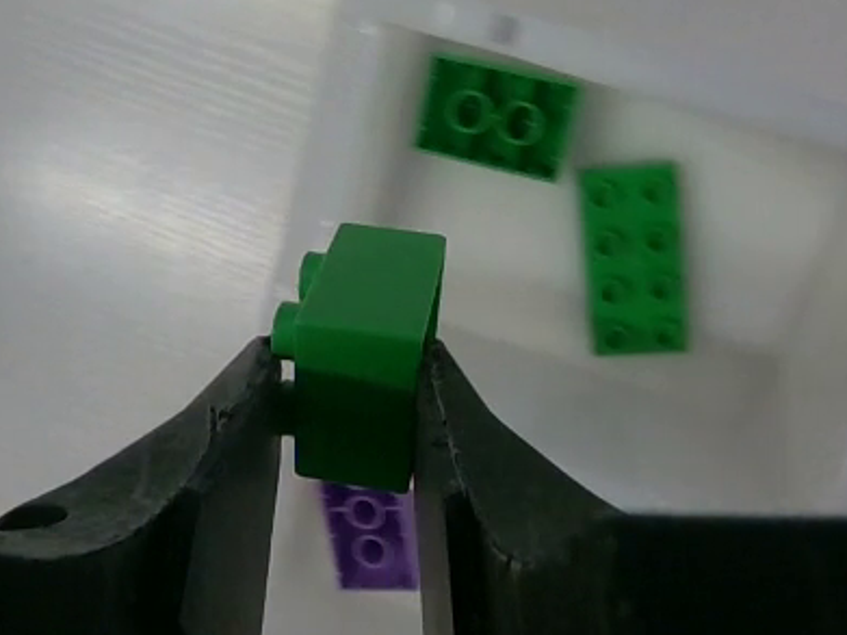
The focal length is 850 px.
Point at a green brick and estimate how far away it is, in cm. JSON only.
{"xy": [497, 115], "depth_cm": 26.8}
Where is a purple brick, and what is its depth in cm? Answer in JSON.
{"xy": [371, 521], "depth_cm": 30.9}
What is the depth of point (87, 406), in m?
0.354
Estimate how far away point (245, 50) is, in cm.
30.2
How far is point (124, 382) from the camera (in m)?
0.347
